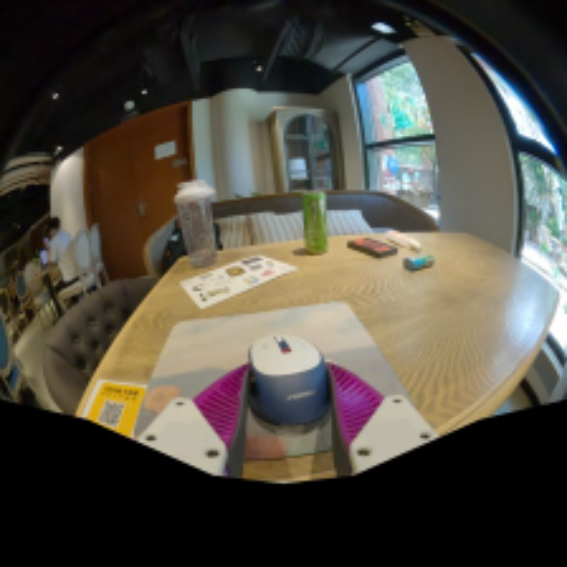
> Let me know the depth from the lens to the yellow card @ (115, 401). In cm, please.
Approx. 16.5 cm
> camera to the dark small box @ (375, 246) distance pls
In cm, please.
Approx. 51.3 cm
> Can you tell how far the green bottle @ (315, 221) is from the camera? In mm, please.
Approx. 506 mm
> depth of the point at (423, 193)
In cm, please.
Approx. 157.3 cm
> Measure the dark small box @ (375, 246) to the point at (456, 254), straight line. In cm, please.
Approx. 26.2 cm
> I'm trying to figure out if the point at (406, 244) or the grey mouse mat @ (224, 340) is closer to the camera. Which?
The grey mouse mat @ (224, 340)
